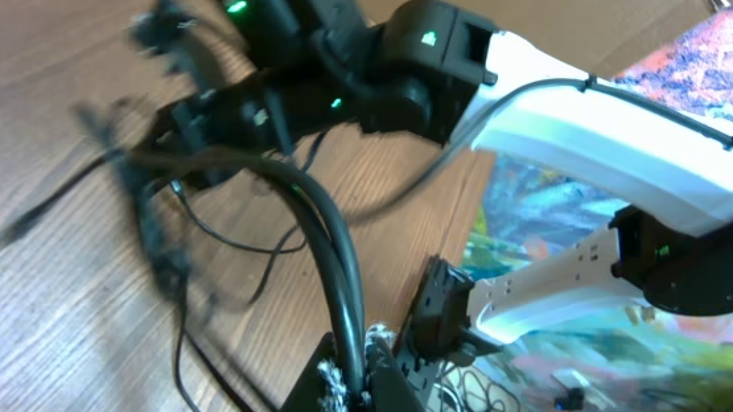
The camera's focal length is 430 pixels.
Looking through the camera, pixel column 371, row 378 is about 7 cm away.
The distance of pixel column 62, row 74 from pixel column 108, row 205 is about 18 cm.
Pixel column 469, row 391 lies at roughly 179 cm from the camera.
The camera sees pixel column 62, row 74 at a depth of 52 cm.
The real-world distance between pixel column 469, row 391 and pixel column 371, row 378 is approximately 193 cm.
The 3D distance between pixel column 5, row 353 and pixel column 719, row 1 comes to 105 cm.
